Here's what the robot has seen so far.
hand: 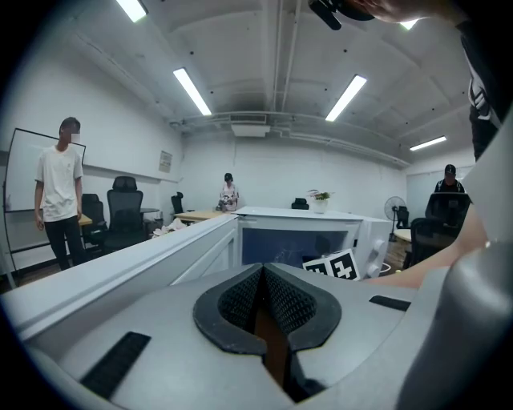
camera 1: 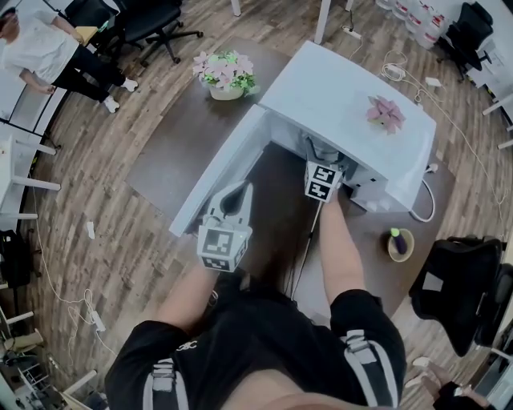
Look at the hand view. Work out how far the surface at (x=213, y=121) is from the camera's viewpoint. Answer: 2.9 m
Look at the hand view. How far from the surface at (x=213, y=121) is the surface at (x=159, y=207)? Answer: 3.0 m
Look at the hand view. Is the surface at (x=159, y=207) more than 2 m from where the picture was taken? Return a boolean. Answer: true
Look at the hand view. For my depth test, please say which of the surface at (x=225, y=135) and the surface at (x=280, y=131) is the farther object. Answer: the surface at (x=225, y=135)
